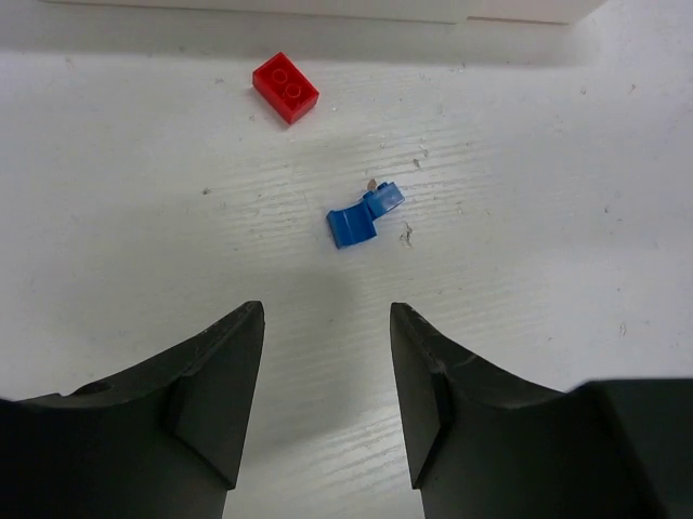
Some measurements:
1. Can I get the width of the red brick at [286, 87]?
2.6 centimeters.
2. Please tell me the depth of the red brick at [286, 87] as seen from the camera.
17.8 centimeters.
